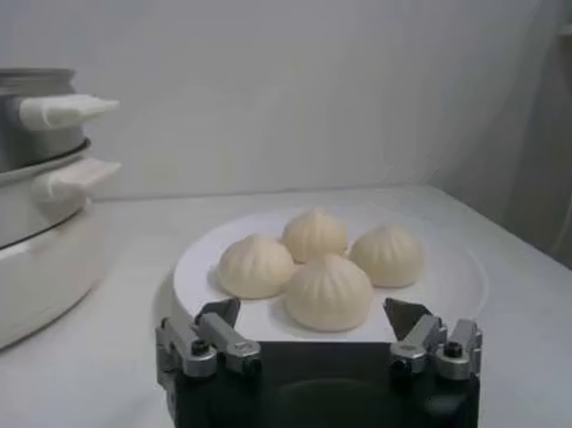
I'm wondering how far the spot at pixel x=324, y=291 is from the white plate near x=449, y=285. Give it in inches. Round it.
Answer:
Best guess: 6 inches.
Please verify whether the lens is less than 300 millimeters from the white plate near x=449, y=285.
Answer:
nope
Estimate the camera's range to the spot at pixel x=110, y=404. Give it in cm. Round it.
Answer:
Around 27 centimeters.
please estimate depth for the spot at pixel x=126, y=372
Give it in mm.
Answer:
It's 301 millimeters away.
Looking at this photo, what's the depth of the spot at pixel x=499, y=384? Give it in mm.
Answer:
It's 276 millimeters away.
